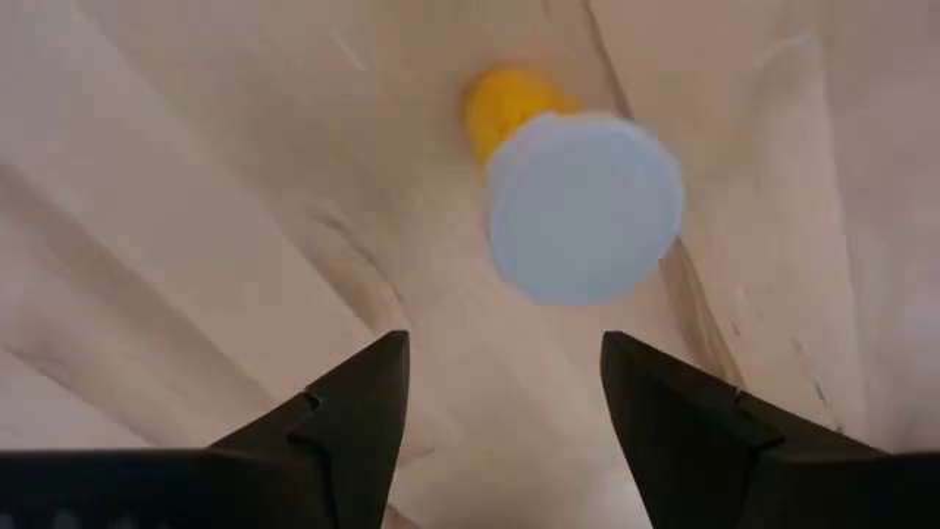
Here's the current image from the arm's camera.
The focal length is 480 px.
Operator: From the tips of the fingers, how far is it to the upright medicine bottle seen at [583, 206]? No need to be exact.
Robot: 6 cm
